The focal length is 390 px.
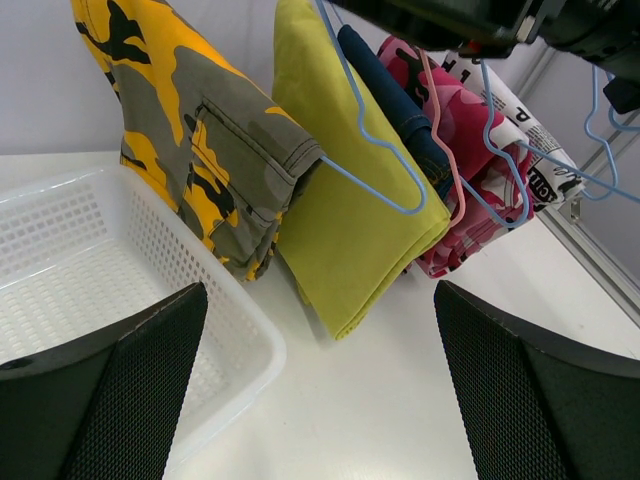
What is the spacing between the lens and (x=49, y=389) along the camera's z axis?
0.065 meters

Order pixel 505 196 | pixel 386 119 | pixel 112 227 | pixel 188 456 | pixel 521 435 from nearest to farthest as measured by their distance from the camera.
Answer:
pixel 521 435, pixel 188 456, pixel 386 119, pixel 505 196, pixel 112 227

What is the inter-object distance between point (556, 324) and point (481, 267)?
0.148 m

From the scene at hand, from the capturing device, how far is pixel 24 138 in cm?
59.4

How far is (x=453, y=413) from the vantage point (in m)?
0.496

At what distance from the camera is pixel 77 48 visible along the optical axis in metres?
0.526

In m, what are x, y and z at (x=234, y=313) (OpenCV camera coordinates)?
(-0.098, 0.077, 0.428)

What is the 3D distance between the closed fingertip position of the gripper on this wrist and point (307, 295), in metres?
0.345

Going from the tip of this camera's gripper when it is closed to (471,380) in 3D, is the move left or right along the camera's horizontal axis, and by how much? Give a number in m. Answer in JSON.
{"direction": "right", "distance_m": 0.045}

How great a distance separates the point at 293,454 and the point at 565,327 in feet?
1.610

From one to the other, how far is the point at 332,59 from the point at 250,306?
265 mm

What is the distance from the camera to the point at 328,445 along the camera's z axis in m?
0.438

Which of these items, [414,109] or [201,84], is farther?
[414,109]

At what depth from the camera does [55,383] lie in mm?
66

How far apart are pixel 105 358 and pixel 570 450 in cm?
9.2

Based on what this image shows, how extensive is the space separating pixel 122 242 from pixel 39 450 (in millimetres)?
524

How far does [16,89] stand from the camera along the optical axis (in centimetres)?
53.8

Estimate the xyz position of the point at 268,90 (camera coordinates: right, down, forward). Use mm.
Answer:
(-96, -267, 682)

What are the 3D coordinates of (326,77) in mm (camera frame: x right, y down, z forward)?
(3, -162, 380)

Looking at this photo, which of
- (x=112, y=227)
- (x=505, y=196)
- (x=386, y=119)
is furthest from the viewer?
(x=112, y=227)

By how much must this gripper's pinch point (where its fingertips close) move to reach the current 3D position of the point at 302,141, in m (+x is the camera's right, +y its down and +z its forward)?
(-0.015, -0.100, 0.166)

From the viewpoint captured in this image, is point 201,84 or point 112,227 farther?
point 112,227

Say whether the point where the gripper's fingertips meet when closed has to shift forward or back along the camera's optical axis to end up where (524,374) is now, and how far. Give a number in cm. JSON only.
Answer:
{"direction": "back", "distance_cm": 6.7}

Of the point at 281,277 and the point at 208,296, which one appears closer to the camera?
the point at 208,296

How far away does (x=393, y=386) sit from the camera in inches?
19.72

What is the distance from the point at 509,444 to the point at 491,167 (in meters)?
0.373

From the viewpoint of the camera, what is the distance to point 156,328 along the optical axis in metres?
0.106
